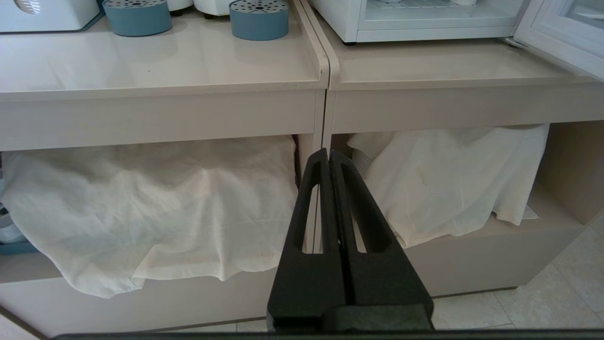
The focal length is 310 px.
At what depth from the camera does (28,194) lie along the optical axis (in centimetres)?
72.3

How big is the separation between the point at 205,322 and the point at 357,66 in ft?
3.091

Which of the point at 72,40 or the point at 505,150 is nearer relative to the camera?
the point at 72,40

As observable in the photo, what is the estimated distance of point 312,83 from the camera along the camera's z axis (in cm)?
47.8

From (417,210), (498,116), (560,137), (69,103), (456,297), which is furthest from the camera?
(456,297)

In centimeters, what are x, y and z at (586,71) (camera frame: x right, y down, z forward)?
(44.2, -16.0, 47.9)

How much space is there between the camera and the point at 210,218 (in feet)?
2.458

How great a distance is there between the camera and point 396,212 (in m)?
0.843

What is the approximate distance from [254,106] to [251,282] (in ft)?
1.854

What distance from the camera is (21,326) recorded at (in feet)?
2.774

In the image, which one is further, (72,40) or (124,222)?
(124,222)

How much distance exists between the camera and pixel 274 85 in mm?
472

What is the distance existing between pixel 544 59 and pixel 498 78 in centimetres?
15.3

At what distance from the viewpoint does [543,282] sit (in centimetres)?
119.4

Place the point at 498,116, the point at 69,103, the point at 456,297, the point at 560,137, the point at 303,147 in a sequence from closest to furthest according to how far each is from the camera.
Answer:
the point at 69,103 → the point at 498,116 → the point at 303,147 → the point at 560,137 → the point at 456,297

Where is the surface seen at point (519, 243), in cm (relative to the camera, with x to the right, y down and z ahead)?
(66.0, 21.5, 93.3)

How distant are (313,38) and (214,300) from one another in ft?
2.561

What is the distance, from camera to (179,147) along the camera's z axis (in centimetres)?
75.6

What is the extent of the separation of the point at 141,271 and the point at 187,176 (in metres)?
0.271

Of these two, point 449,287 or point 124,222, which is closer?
point 124,222

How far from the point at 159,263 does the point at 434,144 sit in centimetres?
74.0

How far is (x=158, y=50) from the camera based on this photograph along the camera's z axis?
1.811ft

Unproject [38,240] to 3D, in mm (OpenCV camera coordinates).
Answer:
(-636, 160, 730)
